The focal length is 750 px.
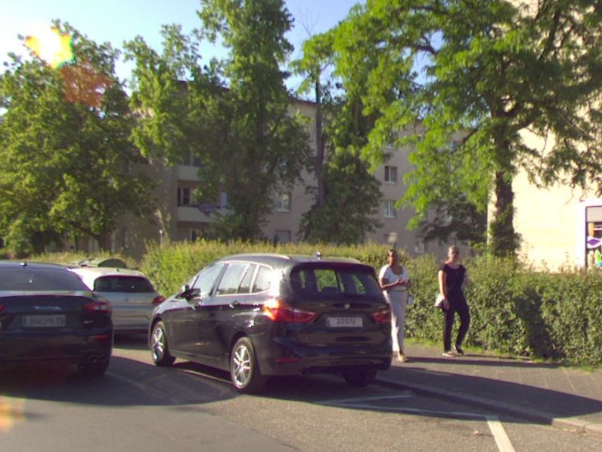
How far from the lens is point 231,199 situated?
4522 cm

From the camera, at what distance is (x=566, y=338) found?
419 inches

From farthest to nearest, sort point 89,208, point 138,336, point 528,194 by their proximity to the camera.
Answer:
point 89,208
point 528,194
point 138,336

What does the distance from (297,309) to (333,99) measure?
1552 inches

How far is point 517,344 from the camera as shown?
38.0 feet

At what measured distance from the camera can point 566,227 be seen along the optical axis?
75.3ft

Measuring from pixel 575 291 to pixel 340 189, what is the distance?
30072mm

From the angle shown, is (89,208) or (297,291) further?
(89,208)

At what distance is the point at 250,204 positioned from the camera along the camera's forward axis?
44466 mm

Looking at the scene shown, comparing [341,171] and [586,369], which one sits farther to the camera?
[341,171]

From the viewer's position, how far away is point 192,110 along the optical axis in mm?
45302

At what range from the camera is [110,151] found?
48393 mm

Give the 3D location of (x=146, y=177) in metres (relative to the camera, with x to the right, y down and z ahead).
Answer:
(-10.98, -3.37, 56.06)

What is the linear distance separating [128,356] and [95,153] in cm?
4335

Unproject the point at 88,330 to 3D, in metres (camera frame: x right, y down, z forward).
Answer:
(-2.20, 1.06, 8.15)

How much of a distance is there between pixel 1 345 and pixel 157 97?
34424 millimetres

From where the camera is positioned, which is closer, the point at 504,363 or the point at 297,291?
the point at 297,291

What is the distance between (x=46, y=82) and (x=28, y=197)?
8.38 meters

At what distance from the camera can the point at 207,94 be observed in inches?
1796

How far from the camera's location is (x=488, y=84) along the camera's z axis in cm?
1377

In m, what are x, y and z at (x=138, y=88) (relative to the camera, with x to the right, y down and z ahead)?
(-9.15, -7.57, 44.50)

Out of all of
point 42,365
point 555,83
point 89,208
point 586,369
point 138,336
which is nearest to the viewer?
point 42,365

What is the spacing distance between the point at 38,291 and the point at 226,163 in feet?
120
